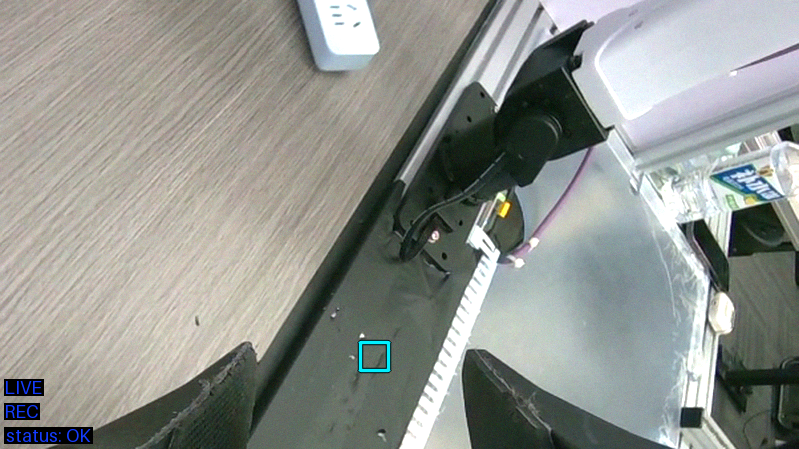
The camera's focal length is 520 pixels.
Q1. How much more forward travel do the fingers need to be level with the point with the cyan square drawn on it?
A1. 12.7 cm

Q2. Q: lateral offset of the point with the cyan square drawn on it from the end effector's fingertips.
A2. 0.4 cm right

